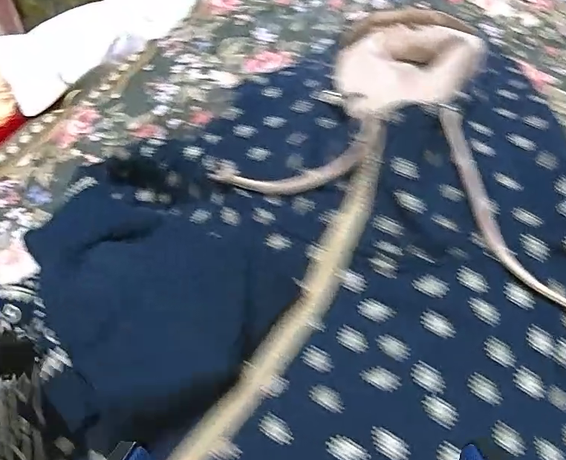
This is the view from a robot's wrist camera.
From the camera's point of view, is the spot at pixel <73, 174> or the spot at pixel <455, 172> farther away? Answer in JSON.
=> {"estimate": "spot at pixel <73, 174>"}
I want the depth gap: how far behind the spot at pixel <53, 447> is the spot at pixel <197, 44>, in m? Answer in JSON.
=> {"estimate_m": 0.296}
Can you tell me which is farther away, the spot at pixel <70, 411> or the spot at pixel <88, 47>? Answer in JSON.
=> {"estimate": "spot at pixel <88, 47>"}
